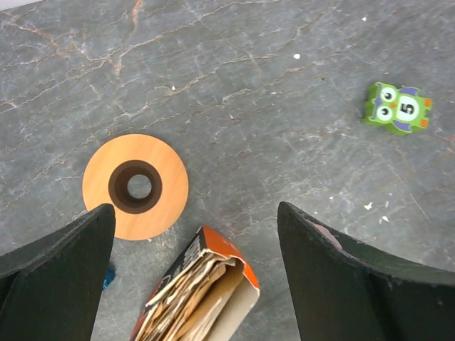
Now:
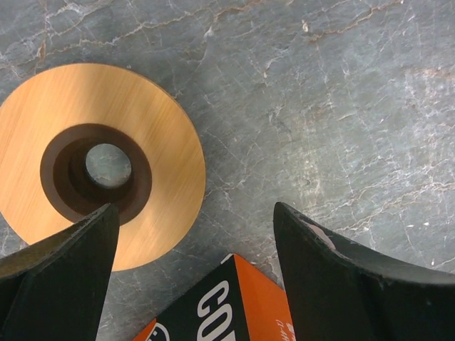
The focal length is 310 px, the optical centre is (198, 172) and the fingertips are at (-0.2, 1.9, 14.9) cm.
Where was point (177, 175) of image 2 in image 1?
[174, 183]
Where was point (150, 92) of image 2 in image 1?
[161, 145]
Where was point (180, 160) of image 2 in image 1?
[175, 176]
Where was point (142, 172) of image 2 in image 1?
[157, 183]
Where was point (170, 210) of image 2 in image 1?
[171, 202]
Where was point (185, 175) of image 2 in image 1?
[177, 184]
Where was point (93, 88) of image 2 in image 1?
[136, 144]
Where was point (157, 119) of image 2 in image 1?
[165, 157]
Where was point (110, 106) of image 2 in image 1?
[143, 152]
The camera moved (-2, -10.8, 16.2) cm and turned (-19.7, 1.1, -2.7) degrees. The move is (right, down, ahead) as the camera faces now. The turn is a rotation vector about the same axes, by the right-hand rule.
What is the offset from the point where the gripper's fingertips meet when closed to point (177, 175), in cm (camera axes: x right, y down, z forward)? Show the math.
Same point in image 1: (174, 183)
Lens distortion: small
With the camera's turn undone = (174, 183) rotated by (19.7, -1.1, 2.7) degrees = (169, 72)
Disparity in y = 72 − 175 = -103 px
Pixels from centre = 72 − 172 = -100 px
Depth = (focal length × move down − pixels from centre × move ahead) / disparity = (310 × (-10.8) − (-100) × 16.2) / (-103) = (-3348 − (-1620)) / (-103) = -1728 / (-103) = 16.8 cm
Right of the camera = (x − centre x) × depth / focal length = (177 − 198) × 16.8 / 310 = -1.1 cm
Down from the camera = (y − centre y) × depth / focal length = (175 − 172) × 16.8 / 310 = 0.2 cm
From the fingertips = (right, down, depth) − fingertips = (-1.1, 0.2, 16.8) − (-0.2, 1.9, 14.9) = (-0.9, -1.7, 1.9) cm
If I closed now, would that point be between the fingertips? no
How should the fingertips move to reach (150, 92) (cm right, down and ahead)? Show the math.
Same point in image 1: (161, 145)
Lens distortion: small
With the camera's turn undone = (161, 145) rotated by (19.7, -1.1, 2.7) degrees = (155, 27)
Disparity in y = 27 − 92 = -65 px
Pixels from centre = 27 − 172 = -145 px
Depth = (focal length × move down − pixels from centre × move ahead) / disparity = (310 × (-10.8) − (-145) × 16.2) / (-65) = (-3348 − (-2349)) / (-65) = -999 / (-65) = 15.4 cm
Right of the camera = (x − centre x) × depth / focal length = (150 − 198) × 15.4 / 310 = -2.4 cm
Down from the camera = (y − centre y) × depth / focal length = (92 − 172) × 15.4 / 310 = -4.0 cm
From the fingertips = (right, down, depth) − fingertips = (-2.4, -4.0, 15.4) − (-0.2, 1.9, 14.9) = (-2.2, -5.9, 0.5) cm
If I closed now, would that point be between the fingertips? no
